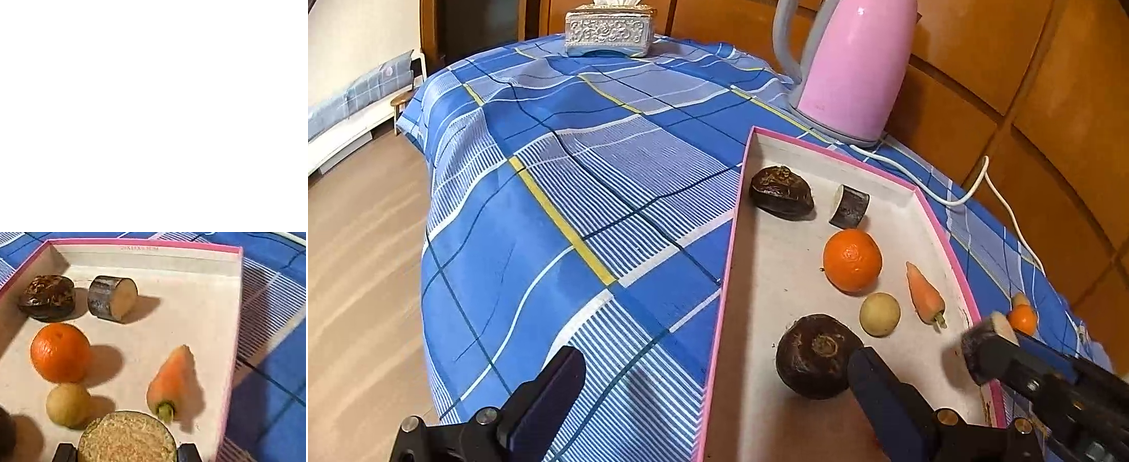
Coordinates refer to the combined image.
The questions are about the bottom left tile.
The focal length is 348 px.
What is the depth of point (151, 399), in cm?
19.4
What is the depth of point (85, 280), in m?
0.31
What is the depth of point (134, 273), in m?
0.31
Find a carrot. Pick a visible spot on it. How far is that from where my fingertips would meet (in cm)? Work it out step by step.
Where the fingertips would meet: pixel (128, 454), depth ≈ 12.9 cm
Carrot: pixel (171, 383), depth ≈ 19.5 cm
Forward = object depth - fingertip depth = 19.5 - 12.9 = 6.6 cm
Right of the fingertips ≈ 2.5 cm
Down from the fingertips ≈ -2.3 cm
Total distance = √(forward² + right² + down²) = √(6.6² + 2.5² + (-2.3)²) = 7.4 cm
